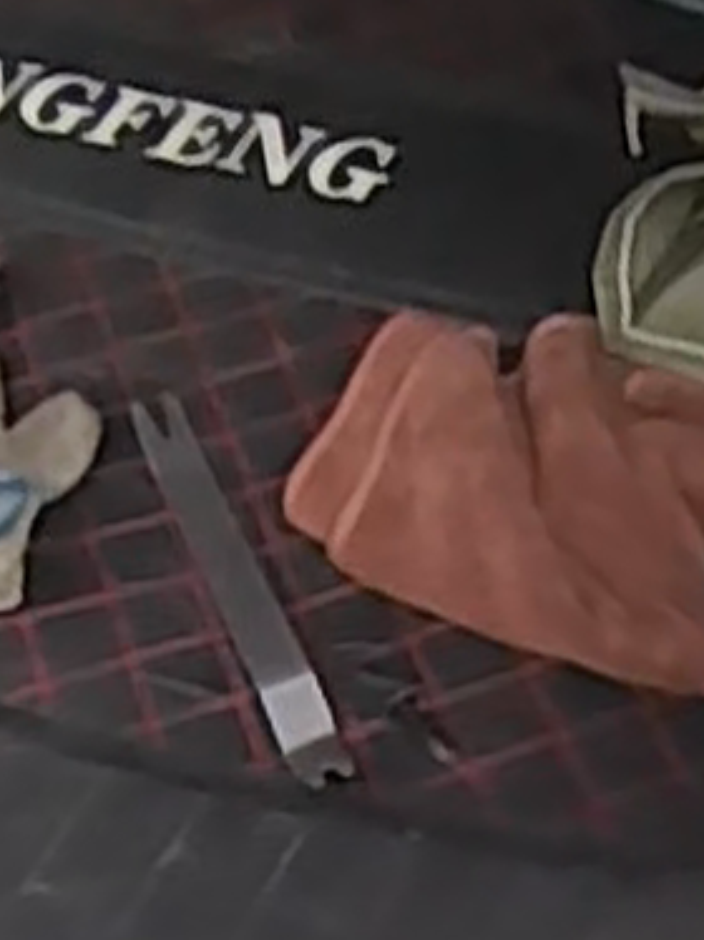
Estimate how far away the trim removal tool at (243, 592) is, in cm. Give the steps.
Edge pixels: (156, 402), (329, 783)
Real size across the view ≈ 16.9 cm
Size in the image = √((329 - 156)² + (783 - 402)²) = 418 px
Focal length ≈ 2020 px
Depth = focal length · real size / size in the image = 2020 · 16.9 / 418 = 81.7 cm
